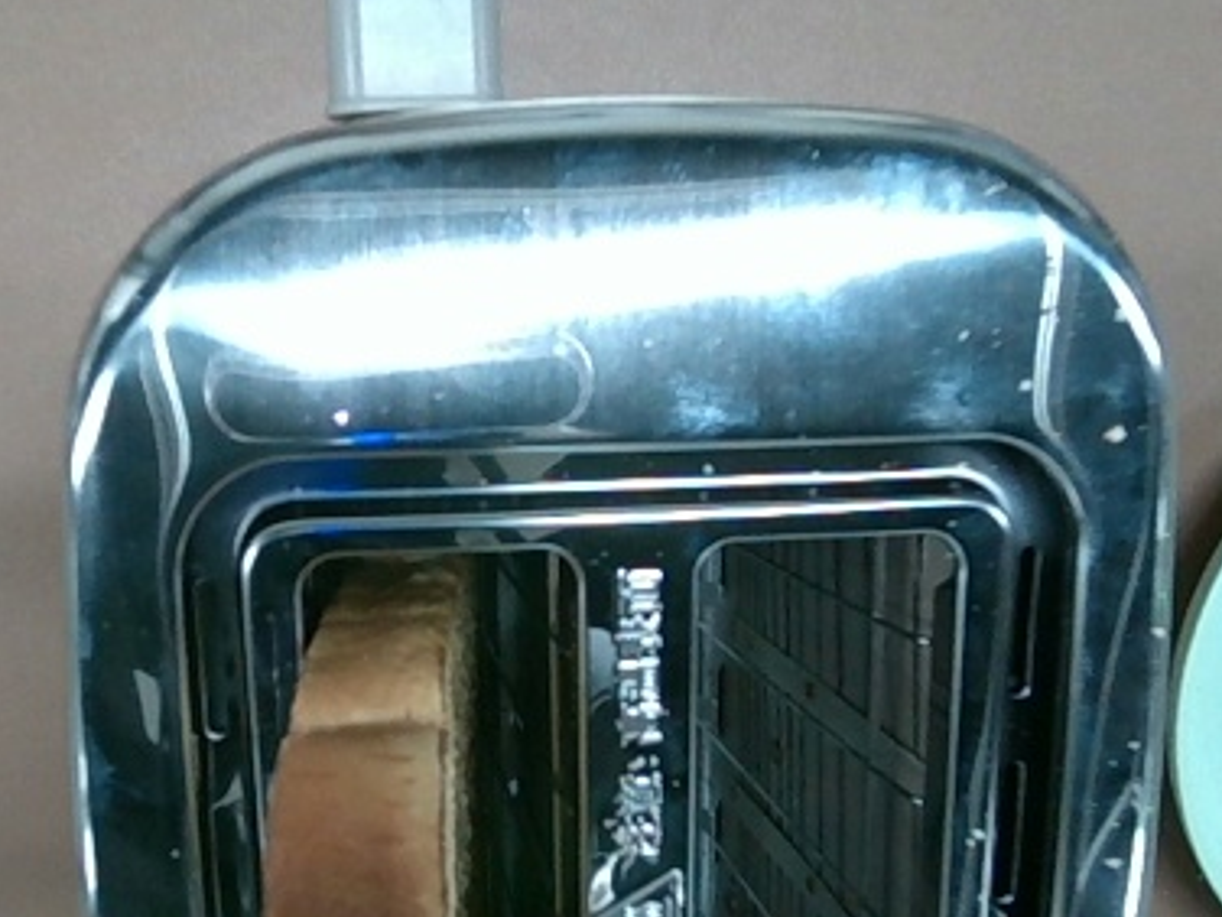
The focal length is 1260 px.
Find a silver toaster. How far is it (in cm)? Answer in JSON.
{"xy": [771, 395], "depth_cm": 15.6}
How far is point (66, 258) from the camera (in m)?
0.323
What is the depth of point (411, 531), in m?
0.159
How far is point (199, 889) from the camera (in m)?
0.165
